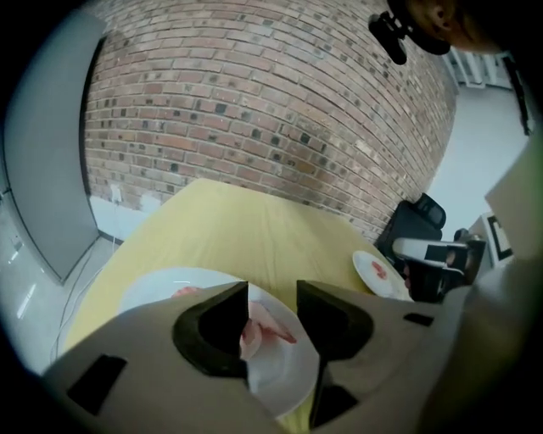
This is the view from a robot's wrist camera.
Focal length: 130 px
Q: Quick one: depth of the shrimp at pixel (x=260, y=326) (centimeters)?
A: The camera is 9.9 centimeters from the shrimp at pixel (x=260, y=326).
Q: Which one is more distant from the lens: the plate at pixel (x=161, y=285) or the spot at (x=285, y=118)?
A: I think the spot at (x=285, y=118).
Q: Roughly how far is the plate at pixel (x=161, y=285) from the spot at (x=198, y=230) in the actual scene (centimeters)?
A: About 10.3 centimeters apart.
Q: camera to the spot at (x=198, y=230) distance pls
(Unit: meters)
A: I'd say 0.183 meters.
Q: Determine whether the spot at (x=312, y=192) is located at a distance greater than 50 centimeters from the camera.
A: yes
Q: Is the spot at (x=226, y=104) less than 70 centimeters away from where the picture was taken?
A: yes
